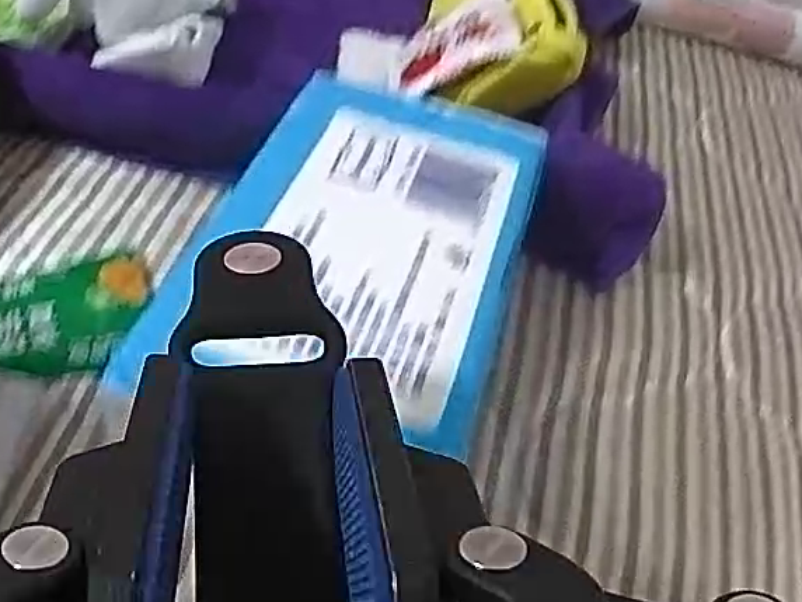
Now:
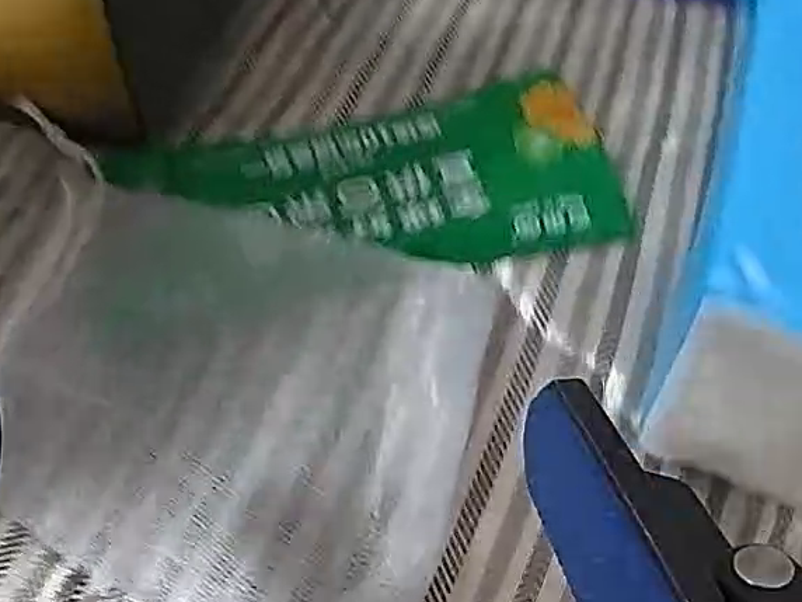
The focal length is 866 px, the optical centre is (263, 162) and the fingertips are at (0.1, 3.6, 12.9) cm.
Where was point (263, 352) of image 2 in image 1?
out of view
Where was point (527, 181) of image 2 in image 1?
[88, 324]
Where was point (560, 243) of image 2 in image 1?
[100, 365]
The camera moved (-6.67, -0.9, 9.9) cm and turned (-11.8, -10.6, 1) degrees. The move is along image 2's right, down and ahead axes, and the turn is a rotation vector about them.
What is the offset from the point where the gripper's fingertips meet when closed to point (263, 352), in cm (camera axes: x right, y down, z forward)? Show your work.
Same point in image 1: out of view, so can't triangulate
Depth by eye ≈ 18.1 cm
Right of the camera = (x − centre x) × depth / focal length = (263 − 263) × 18.1 / 866 = 0.0 cm
Down from the camera = (y − centre y) × depth / focal length = (352 − 162) × 18.1 / 866 = 4.0 cm
From the fingertips = (right, down, depth) − fingertips = (0.0, 4.0, 18.1) − (0.1, 3.6, 12.9) = (-0.1, 0.4, 5.2) cm
If I closed now, would that point be between the fingertips? no
